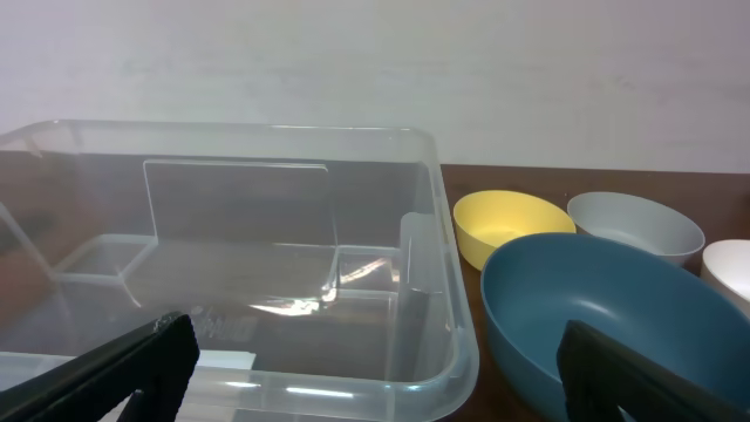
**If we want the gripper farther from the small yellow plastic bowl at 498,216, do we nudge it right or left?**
left

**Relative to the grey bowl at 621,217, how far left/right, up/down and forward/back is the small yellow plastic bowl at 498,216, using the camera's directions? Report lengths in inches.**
5.4 inches left, then 0.0 inches up, then 0.6 inches forward

